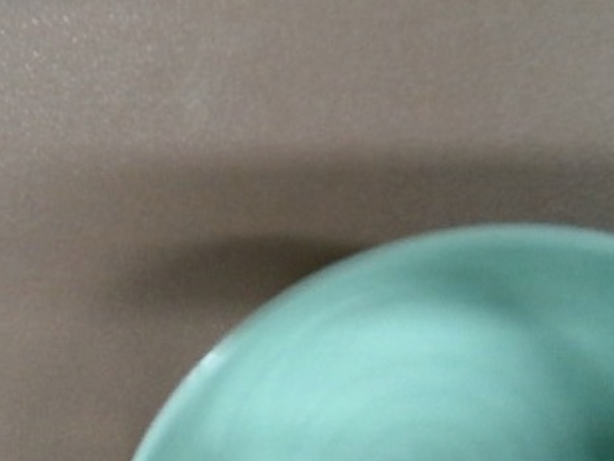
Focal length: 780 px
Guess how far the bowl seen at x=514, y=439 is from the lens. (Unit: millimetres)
158 mm.
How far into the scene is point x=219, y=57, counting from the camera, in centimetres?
14.9 cm.
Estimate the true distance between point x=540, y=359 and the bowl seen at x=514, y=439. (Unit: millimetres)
18 mm.
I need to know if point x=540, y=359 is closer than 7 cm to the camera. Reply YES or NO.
NO.
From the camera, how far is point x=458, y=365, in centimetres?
15.5 cm.
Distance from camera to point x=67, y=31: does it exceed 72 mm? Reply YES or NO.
YES.
